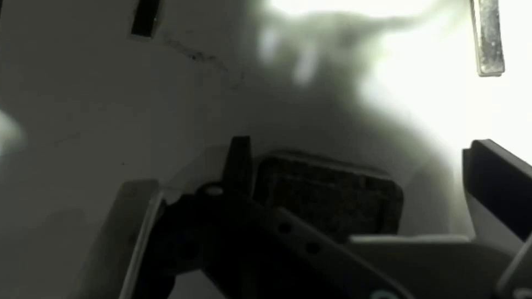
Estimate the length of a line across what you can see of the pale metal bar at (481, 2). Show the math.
Real size: about 1.2 cm
Endpoints: (470, 3), (498, 1)
Size in pixels = sqrt((498 - 470)^2 + (3 - 1)^2) = 28 px
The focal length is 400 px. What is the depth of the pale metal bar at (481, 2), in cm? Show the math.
Depth = focal length * real size / size in pixels = 400 * 1.2 / 28 = 17.1 cm
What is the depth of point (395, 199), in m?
0.162
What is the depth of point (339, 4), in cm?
18.0
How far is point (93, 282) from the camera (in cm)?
8.0
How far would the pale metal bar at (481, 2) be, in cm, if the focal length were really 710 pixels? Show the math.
Depth = focal length * real size / size in pixels = 710 * 1.2 / 28 = 30.4 cm
